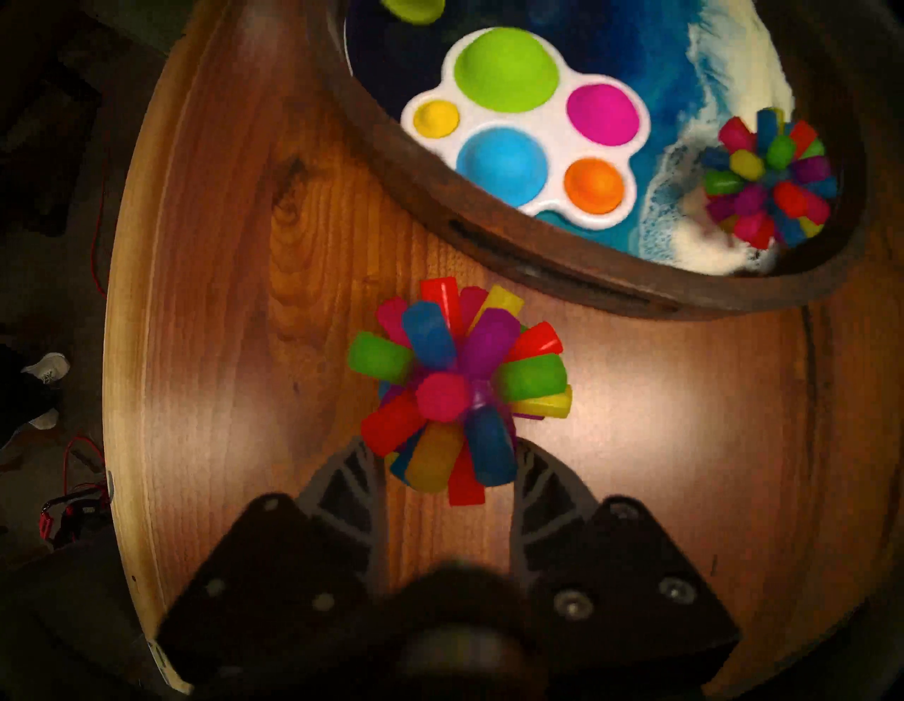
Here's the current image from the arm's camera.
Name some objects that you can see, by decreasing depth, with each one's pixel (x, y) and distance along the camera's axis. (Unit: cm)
1. white pop fidget toy: [506, 112]; 17.6 cm
2. wooden oval tray: [541, 255]; 14.2 cm

